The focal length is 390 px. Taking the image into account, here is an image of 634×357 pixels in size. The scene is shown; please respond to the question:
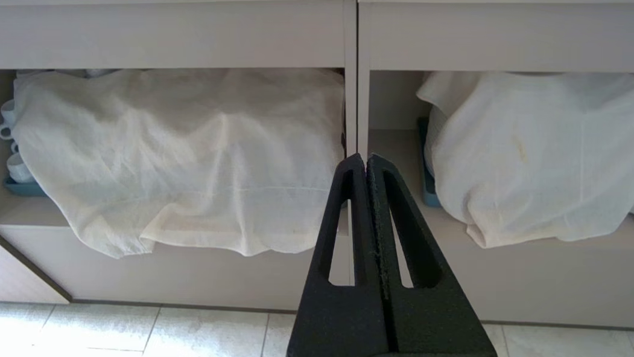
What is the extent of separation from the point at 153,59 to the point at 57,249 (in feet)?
2.15

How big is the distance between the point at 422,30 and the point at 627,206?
58.5 centimetres

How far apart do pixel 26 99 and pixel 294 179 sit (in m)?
0.60

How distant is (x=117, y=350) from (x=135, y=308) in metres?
0.12

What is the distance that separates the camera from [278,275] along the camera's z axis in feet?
3.09

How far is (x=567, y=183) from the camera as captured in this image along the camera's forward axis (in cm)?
70.3

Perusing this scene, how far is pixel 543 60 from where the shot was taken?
1.549 ft

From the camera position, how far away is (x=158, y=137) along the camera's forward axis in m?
0.78

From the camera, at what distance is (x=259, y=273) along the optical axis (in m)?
0.95

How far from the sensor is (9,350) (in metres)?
1.11

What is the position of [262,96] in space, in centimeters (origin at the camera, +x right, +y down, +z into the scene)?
(-10.5, -15.9, 78.0)

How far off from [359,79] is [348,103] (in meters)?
0.04

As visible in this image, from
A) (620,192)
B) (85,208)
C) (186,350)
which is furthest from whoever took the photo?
(186,350)

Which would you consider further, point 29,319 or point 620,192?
point 29,319

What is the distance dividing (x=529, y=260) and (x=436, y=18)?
0.59m

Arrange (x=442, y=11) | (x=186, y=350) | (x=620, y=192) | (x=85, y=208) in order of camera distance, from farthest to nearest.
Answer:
1. (x=186, y=350)
2. (x=85, y=208)
3. (x=620, y=192)
4. (x=442, y=11)

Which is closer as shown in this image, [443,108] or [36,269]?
[443,108]

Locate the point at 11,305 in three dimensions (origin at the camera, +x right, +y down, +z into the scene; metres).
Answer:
(-0.896, 0.375, 1.185)

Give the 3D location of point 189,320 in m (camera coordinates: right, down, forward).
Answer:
(-0.355, 0.398, 1.113)

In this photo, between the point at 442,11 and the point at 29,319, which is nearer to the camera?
the point at 442,11

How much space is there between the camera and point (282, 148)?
2.515 ft

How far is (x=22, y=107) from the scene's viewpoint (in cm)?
86.8

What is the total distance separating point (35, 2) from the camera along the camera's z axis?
48.9 cm
